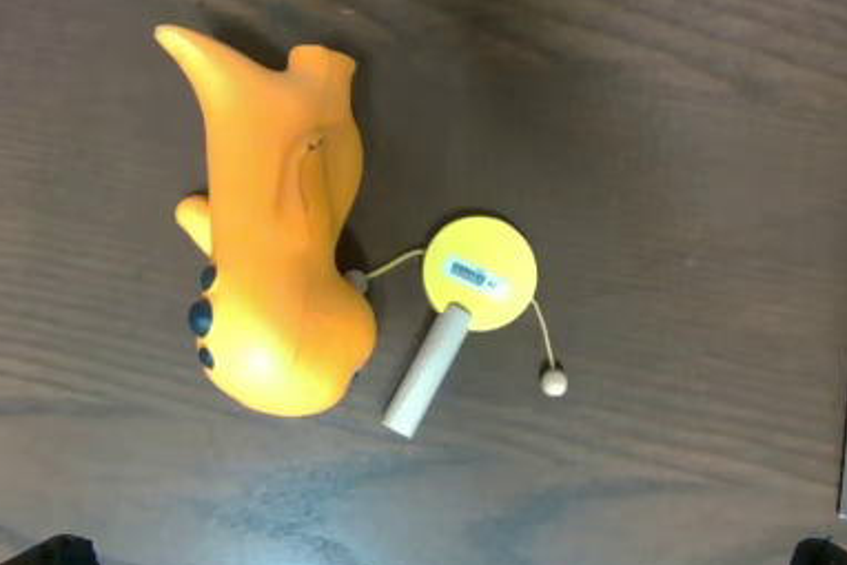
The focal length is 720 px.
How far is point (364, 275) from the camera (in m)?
0.32
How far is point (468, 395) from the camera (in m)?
0.32
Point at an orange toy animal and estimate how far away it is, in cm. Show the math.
Position in the image: (280, 317)
Edge pixels: (256, 62), (289, 415)
Apparent span = √((289 − 256)² + (415 − 62)²) = 355 px
Physical span ≈ 13.1 cm
Distance from the camera = focal length × physical span ÷ apparent span = 720 × 13.1 ÷ 355 = 26.6 cm
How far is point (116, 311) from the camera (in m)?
0.31
